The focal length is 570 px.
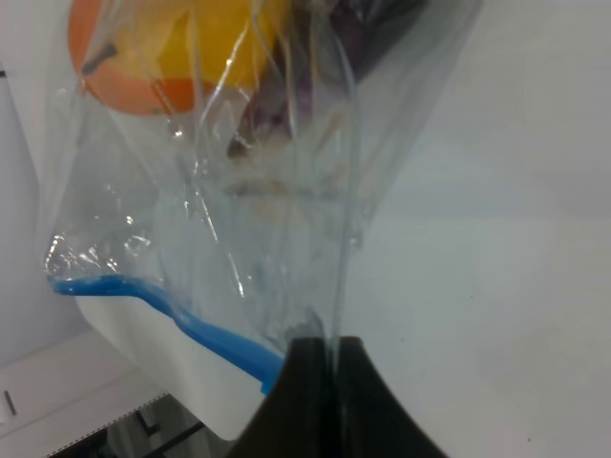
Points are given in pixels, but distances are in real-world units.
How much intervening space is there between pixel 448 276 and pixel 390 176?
1.85 inches

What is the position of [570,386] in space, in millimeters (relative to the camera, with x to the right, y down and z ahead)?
(94, 54, 205)

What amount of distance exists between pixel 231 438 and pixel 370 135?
327 millimetres

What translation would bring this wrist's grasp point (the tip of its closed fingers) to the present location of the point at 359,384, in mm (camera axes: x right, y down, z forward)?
(5, -6, -24)

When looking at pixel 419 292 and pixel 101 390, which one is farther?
pixel 101 390

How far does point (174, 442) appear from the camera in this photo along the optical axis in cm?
122.8

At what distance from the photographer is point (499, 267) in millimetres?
212

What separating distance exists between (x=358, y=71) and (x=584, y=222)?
0.098 metres

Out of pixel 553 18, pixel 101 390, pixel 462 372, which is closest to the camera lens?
pixel 553 18

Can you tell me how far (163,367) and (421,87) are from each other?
1.375 ft

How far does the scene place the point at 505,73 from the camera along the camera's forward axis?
186 millimetres

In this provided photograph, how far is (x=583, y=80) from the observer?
0.554ft

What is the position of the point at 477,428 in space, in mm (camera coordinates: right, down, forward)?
(74, 84, 247)

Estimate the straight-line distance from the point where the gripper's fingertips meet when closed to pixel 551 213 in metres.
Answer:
0.110

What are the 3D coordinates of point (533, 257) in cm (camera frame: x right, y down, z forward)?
(7.9, 0.8, 20.0)

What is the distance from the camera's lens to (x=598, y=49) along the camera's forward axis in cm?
16.3

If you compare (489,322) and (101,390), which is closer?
(489,322)

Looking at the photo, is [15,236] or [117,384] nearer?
[15,236]

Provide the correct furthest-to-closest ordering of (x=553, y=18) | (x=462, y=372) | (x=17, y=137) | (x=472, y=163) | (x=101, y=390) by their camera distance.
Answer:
(x=101, y=390)
(x=17, y=137)
(x=462, y=372)
(x=472, y=163)
(x=553, y=18)

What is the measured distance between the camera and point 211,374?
46.1 cm

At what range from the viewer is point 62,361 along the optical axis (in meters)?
1.158

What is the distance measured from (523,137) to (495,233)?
0.037 metres

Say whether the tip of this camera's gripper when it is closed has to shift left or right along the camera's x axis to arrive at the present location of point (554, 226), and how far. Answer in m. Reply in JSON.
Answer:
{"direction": "right", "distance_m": 0.078}

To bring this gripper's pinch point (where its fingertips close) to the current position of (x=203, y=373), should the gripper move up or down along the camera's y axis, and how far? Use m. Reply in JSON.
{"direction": "down", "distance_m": 0.085}

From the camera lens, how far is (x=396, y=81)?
0.717 ft

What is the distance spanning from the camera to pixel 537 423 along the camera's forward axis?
22.2 centimetres

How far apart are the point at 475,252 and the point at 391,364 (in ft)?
0.280
